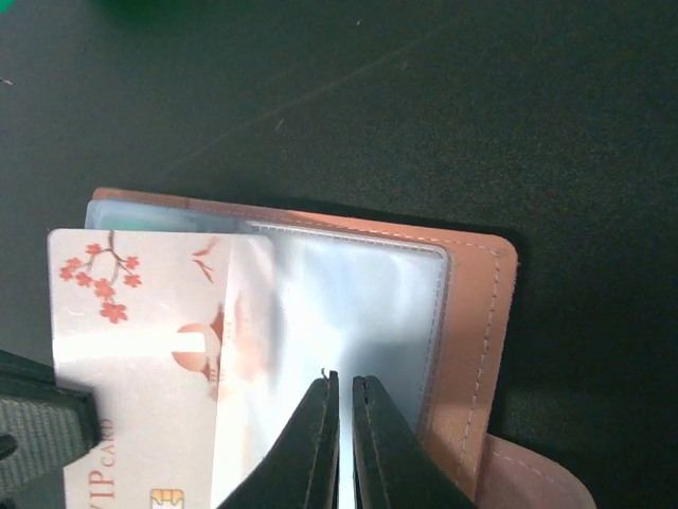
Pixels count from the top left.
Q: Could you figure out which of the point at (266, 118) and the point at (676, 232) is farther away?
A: point at (266, 118)
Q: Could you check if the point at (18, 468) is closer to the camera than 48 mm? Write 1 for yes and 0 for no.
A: 0
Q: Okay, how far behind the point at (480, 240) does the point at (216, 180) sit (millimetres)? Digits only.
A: 50
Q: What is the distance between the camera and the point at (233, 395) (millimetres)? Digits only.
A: 108
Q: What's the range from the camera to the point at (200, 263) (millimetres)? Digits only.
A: 105
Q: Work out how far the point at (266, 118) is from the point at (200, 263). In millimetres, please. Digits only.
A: 51
